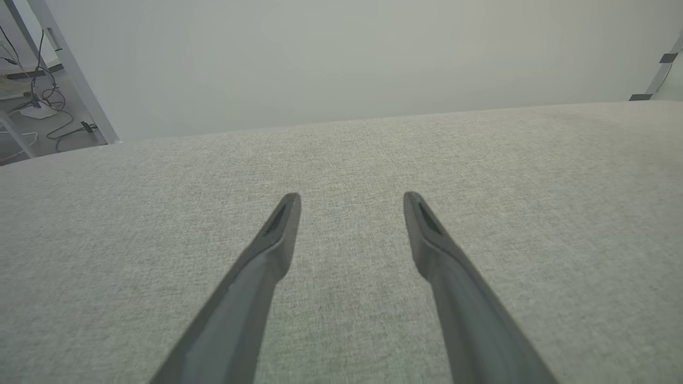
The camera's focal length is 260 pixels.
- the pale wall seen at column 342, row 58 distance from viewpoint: 18.3 inches
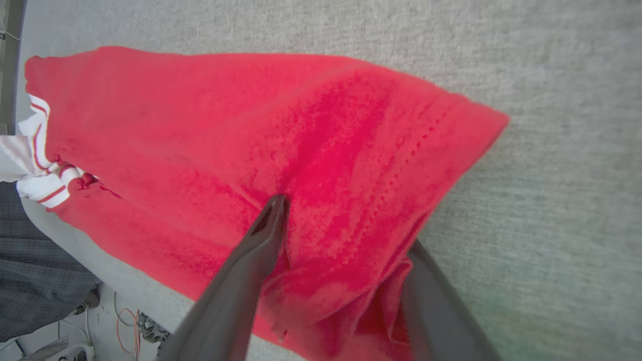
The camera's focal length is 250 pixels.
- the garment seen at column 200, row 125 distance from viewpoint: 5.0 inches
